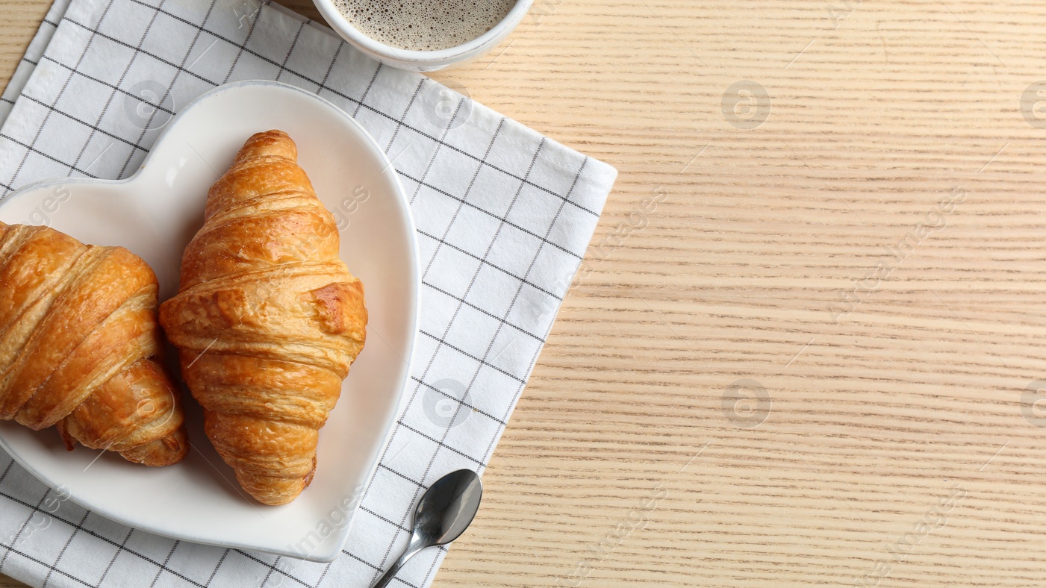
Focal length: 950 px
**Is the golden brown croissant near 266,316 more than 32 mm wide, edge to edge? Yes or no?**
Yes.

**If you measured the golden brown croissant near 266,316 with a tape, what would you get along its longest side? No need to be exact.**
143 mm.

